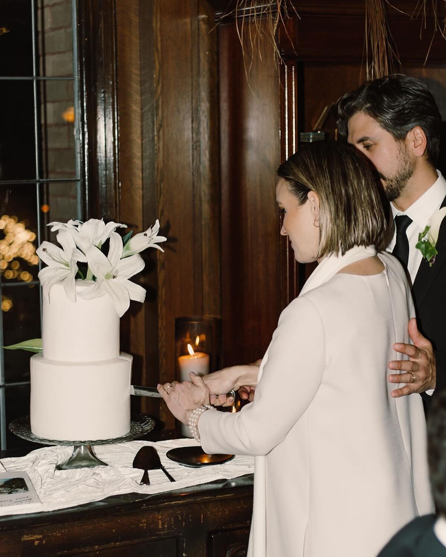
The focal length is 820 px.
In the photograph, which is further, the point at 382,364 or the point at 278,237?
the point at 278,237

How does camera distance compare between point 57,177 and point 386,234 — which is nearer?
point 386,234

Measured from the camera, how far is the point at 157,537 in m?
1.96

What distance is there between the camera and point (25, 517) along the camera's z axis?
1.83m

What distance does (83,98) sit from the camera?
10.2ft

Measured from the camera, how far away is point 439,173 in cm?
229

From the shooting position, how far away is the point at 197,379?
6.70ft

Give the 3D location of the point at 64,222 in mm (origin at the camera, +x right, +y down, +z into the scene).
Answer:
(-628, -222, 3240)

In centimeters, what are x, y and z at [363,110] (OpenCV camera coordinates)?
(41, -49, 235)

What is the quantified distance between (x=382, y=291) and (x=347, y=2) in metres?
1.39

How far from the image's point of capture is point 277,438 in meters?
1.65

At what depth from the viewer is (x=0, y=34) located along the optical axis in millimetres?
3042

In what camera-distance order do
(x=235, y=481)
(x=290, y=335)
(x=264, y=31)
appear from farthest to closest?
1. (x=264, y=31)
2. (x=235, y=481)
3. (x=290, y=335)

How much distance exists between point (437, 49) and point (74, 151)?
4.57 feet

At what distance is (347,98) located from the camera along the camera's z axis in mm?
2411

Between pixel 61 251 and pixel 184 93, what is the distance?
125 centimetres

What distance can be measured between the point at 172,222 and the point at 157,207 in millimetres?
82

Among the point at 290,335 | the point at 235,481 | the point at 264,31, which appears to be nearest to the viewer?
the point at 290,335

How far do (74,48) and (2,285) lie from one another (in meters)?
0.95

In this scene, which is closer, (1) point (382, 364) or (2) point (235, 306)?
(1) point (382, 364)

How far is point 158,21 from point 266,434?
6.18 ft

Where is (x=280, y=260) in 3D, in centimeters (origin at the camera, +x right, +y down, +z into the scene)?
(20, -6, 281)

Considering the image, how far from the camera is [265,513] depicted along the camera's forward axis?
177 cm
